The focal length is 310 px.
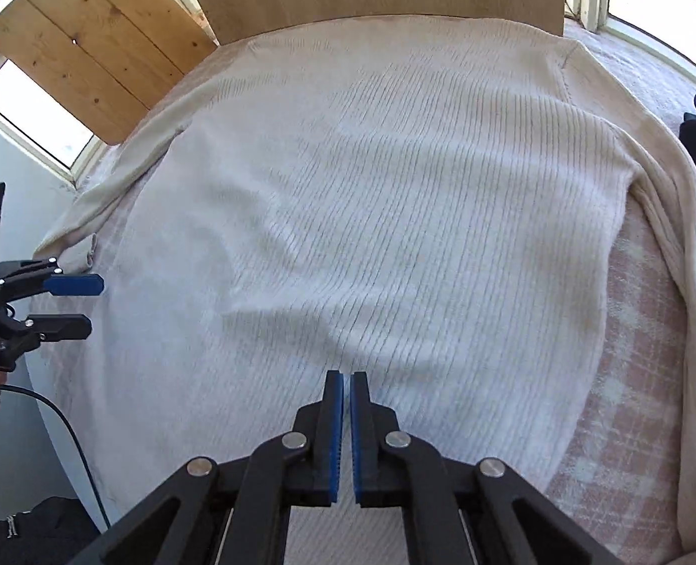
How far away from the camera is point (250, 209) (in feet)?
0.67

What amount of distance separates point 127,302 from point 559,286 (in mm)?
314

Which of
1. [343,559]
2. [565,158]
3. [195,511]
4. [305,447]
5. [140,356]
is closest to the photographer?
[195,511]

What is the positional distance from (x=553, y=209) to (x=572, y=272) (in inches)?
1.57

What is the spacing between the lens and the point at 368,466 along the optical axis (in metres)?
0.07

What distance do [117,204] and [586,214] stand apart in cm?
45.9

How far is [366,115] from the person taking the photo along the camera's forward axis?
0.687ft

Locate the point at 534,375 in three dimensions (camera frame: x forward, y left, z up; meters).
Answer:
(0.117, -0.086, -0.042)

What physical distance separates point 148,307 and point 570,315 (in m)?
0.28

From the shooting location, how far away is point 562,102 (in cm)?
16.5

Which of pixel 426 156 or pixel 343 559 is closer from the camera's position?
pixel 343 559

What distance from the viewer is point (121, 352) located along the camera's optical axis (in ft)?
0.65

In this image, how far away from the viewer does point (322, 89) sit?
24.3 centimetres

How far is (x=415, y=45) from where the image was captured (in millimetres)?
242

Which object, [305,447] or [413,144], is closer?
[305,447]

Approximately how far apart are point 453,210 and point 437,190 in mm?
17

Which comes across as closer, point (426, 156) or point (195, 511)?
point (195, 511)

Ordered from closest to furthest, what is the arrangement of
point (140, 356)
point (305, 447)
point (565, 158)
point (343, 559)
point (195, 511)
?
point (195, 511) → point (305, 447) → point (343, 559) → point (565, 158) → point (140, 356)

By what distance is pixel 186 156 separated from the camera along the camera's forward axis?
26.9cm

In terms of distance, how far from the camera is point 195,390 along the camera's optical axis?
16.3 cm

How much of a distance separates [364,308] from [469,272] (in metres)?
0.06

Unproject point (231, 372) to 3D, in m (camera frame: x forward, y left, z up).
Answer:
(0.160, 0.066, -0.051)

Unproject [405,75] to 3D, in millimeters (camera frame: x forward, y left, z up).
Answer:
(220, -50, 182)
